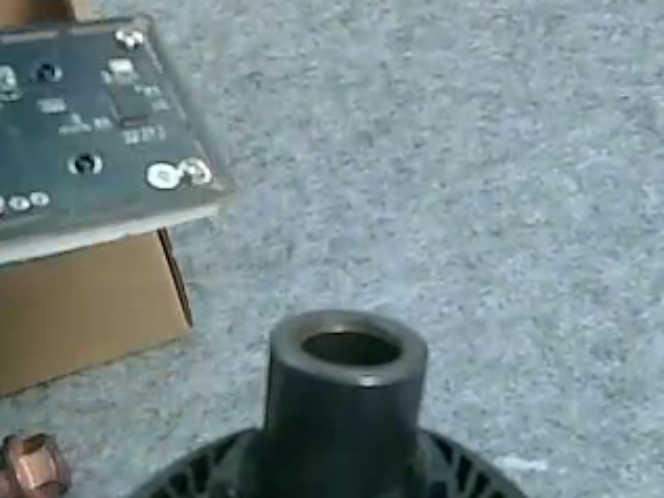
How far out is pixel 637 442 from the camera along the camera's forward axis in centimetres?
23.4

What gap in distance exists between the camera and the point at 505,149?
30.5cm

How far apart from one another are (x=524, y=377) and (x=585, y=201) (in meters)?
0.068

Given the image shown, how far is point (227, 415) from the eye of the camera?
0.818ft

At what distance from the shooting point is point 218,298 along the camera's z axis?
27.5 centimetres

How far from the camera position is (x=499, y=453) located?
0.235 m

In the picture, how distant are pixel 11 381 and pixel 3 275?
43mm

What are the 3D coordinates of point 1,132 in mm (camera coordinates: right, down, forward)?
(-49, -17, 143)

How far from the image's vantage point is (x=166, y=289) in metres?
0.248

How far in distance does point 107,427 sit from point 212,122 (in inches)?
4.63

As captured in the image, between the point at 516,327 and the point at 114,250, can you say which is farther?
the point at 516,327

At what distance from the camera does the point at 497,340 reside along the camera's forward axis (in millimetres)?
258

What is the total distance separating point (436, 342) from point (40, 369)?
0.348 feet

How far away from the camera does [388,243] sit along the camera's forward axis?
283 mm

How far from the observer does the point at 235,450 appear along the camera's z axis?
0.369ft

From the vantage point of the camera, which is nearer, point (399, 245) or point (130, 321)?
point (130, 321)

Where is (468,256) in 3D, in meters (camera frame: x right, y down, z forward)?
(0.040, 0.002, 0.278)

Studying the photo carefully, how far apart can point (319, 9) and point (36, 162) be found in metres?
0.236

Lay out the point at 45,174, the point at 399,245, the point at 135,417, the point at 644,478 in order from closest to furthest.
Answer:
the point at 45,174 → the point at 644,478 → the point at 135,417 → the point at 399,245

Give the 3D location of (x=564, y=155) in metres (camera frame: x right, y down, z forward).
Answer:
(0.075, -0.030, 0.302)

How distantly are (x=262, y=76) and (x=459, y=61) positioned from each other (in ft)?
0.230

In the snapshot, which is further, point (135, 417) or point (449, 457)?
point (135, 417)

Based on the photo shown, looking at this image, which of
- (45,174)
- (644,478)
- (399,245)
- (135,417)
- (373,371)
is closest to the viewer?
(373,371)
